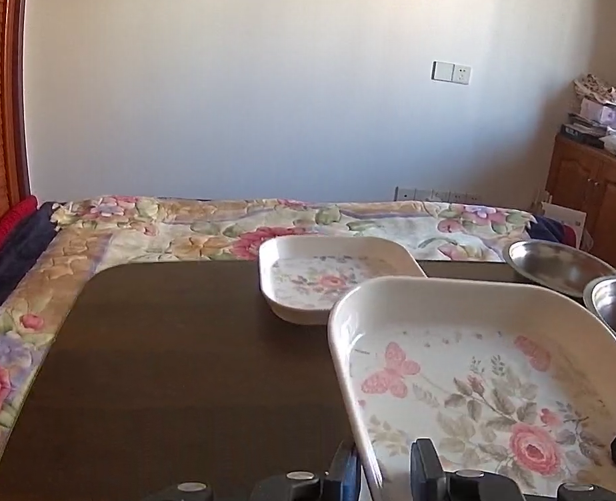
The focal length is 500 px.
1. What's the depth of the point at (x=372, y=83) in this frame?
about 208.0 cm
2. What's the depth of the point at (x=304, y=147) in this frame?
about 217.0 cm
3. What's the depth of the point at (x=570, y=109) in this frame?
about 215.3 cm
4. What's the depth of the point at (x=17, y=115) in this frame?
about 108.2 cm
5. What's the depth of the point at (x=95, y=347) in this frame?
about 36.3 cm
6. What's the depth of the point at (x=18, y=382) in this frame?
about 65.6 cm
